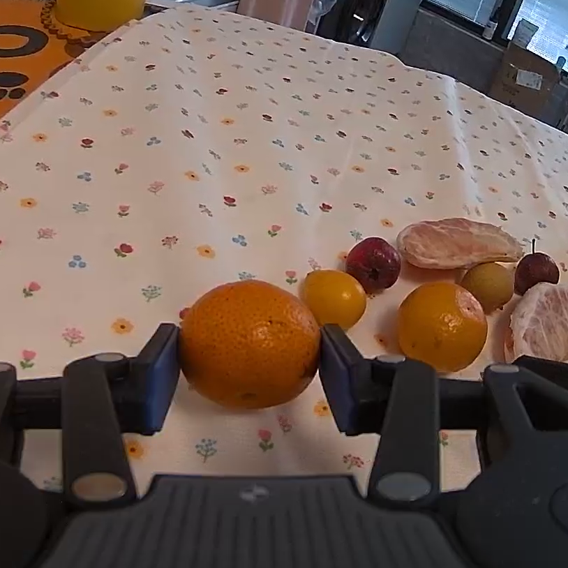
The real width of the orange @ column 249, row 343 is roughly 0.04m.
